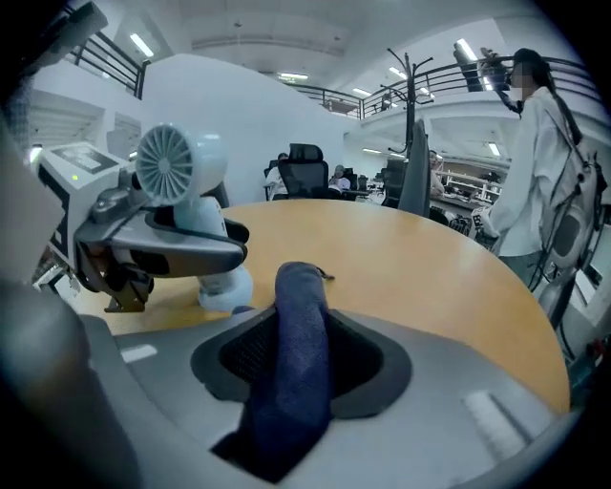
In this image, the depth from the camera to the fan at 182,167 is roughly 0.07 meters.
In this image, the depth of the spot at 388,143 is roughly 4.16 meters.
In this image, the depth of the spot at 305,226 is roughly 0.36 meters.
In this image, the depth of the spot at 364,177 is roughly 5.04 meters.
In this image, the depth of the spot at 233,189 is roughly 2.18 meters.
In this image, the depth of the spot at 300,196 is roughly 1.17 meters.
